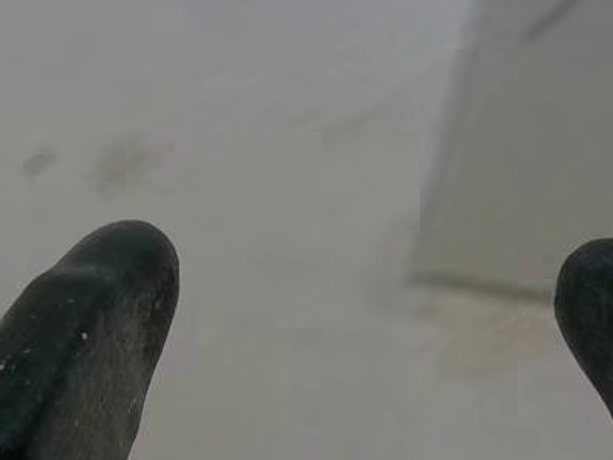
From where the camera stands, is the wall located at 290,68 or the point at 348,405 closer? Format: JSON
Answer: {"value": "wall located at 290,68"}
Depth estimate for the point at 198,201, please. Report lengths in centimetres. Format: JSON
Answer: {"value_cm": 29.8}
Please tell me the depth of the point at 157,82 as seen from the camera. Report lengths in centimetres. Format: JSON
Answer: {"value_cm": 27.9}
